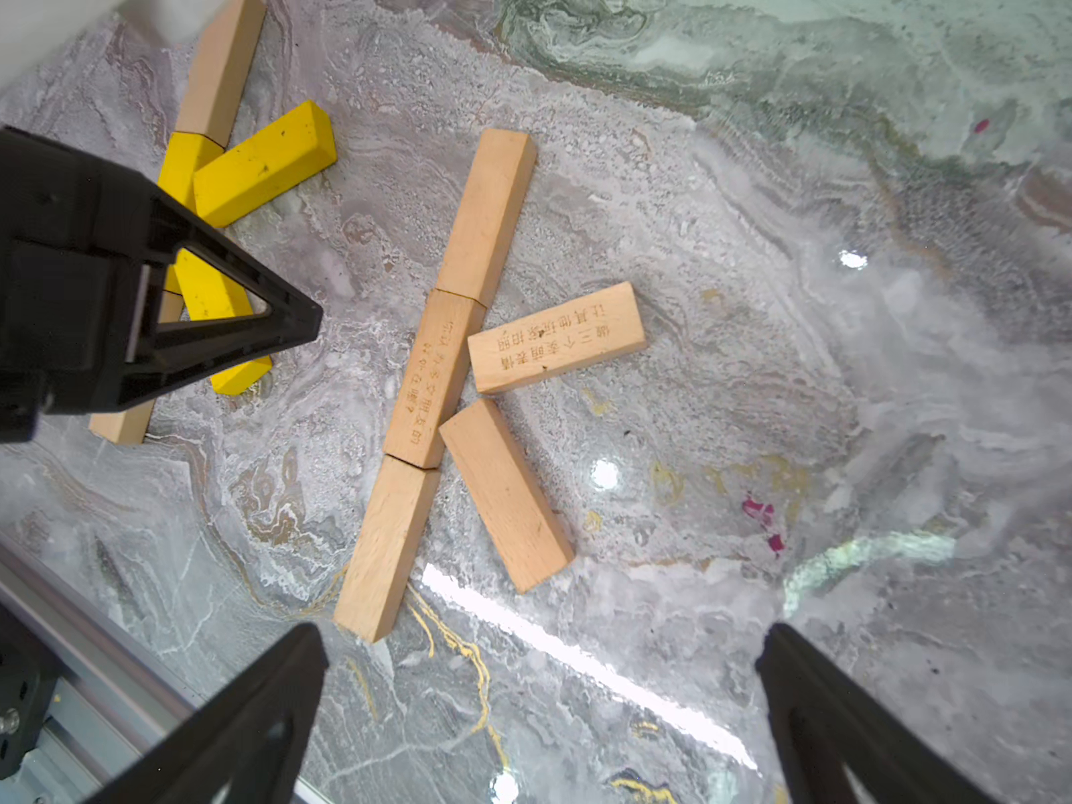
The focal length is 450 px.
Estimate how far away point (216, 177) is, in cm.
26.3
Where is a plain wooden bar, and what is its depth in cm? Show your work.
Location: (404, 490)
Endpoints: (357, 541), (414, 559)
Apparent span = √((414 − 357)² + (559 − 541)²) = 60 px
Real span ≈ 2.8 cm
Distance = focal length × real span / apparent span = 450 × 2.8 / 60 = 21.0 cm
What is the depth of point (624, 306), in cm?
18.3
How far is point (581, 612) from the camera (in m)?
0.19
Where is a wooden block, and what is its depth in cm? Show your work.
Location: (524, 528)
Endpoints: (466, 408), (548, 576)
Apparent span = √((548 − 466)² + (576 − 408)²) = 187 px
Real span ≈ 7.4 cm
Distance = focal length × real span / apparent span = 450 × 7.4 / 187 = 17.8 cm
